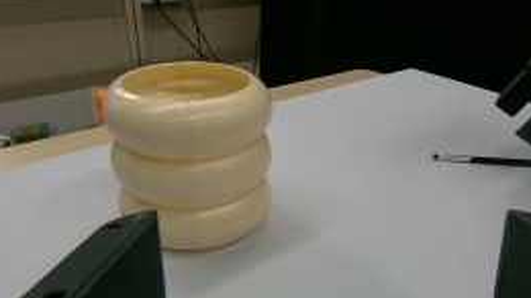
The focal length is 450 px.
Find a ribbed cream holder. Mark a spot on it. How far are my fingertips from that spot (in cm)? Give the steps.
Where the fingertips would meet: at (333, 233), depth: about 11.4 cm
Ribbed cream holder: at (186, 107), depth: about 23.8 cm
Ahead = object depth - fingertip depth = 23.8 - 11.4 = 12.4 cm
Right of the fingertips: about -6.8 cm
Down from the fingertips: about -6.0 cm
Straight-line distance = sqrt(ahead^2 + right^2 + down^2) = sqrt(12.4^2 + (-6.8)^2 + (-6.0)^2) = 15.4 cm
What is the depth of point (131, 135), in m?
0.244
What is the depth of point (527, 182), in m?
0.390
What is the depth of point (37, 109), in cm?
216.7
